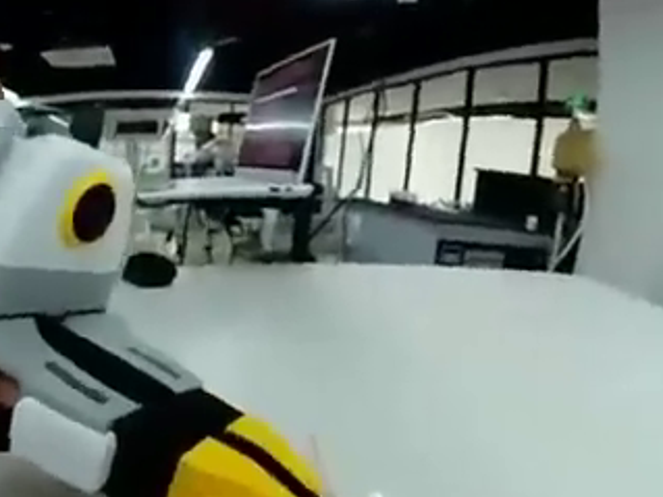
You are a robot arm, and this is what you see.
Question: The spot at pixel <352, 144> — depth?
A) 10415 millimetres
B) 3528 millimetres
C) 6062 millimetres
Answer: C) 6062 millimetres

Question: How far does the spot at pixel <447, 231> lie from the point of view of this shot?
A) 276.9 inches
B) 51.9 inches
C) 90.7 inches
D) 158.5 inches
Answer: C) 90.7 inches

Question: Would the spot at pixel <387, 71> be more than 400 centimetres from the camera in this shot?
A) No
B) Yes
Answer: B) Yes

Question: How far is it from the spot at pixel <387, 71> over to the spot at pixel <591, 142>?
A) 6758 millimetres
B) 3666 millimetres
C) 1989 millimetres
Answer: B) 3666 millimetres

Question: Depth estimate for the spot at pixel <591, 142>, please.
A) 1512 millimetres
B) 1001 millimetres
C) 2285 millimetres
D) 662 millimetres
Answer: C) 2285 millimetres

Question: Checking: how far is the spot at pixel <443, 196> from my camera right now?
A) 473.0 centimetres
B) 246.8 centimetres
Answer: A) 473.0 centimetres

